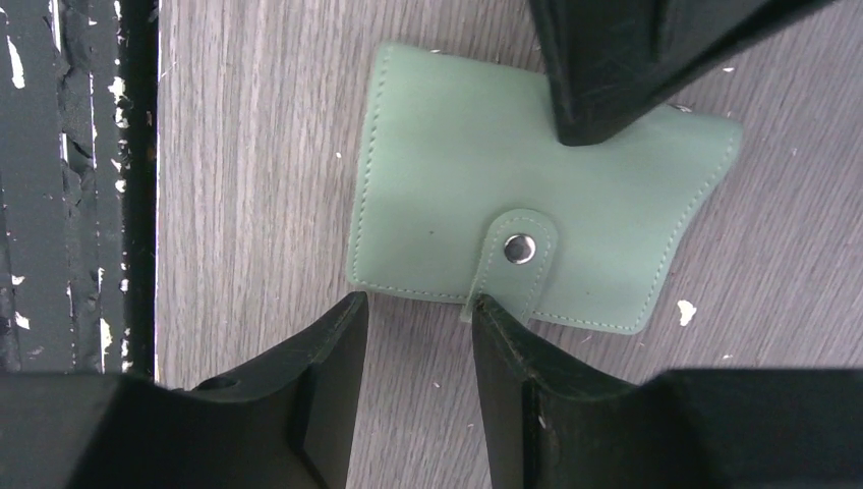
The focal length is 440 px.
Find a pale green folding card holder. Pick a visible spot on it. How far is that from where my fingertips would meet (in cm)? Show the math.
Where the fingertips would meet: at (417, 303), depth ≈ 14.9 cm
Pale green folding card holder: at (471, 180), depth ≈ 13.1 cm
Ahead = object depth − fingertip depth = 13.1 − 14.9 = -1.8 cm
Right of the fingertips ≈ 1.7 cm
Down from the fingertips ≈ -3.9 cm
Total distance = √(ahead² + right² + down²) = √((-1.8)² + 1.7² + (-3.9)²) = 4.6 cm
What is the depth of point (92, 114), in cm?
13.6
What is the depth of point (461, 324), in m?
0.16
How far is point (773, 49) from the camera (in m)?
0.13
